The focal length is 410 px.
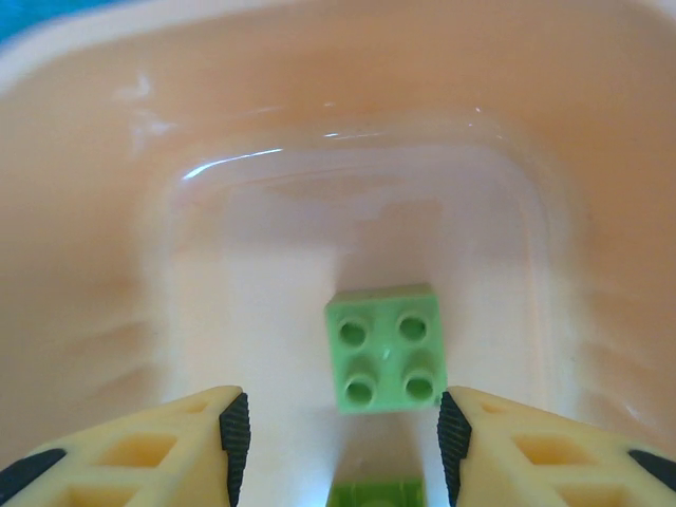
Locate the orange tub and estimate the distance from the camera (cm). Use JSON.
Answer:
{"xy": [106, 232], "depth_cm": 12.7}

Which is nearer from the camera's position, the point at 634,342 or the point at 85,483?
the point at 85,483

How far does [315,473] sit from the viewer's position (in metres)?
0.138

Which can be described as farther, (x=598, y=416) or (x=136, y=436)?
(x=598, y=416)

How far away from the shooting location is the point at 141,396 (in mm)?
141

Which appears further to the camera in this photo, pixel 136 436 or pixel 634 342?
pixel 634 342

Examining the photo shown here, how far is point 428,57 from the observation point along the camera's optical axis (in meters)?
0.085

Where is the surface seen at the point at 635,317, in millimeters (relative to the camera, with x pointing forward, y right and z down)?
(96, 69, 16)

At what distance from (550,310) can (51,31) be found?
0.136 meters

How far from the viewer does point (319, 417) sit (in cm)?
13.7

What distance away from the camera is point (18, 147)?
0.303ft

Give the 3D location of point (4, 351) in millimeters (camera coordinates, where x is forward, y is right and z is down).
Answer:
(103, -85, 25)

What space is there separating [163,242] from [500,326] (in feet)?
0.366

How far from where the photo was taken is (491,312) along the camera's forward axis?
126mm

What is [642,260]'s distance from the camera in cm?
8.9

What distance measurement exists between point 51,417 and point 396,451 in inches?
4.04

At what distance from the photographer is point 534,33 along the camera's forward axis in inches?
2.80

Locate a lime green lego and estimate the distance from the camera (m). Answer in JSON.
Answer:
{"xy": [386, 346], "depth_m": 0.113}

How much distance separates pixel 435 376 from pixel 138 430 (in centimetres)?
7.4
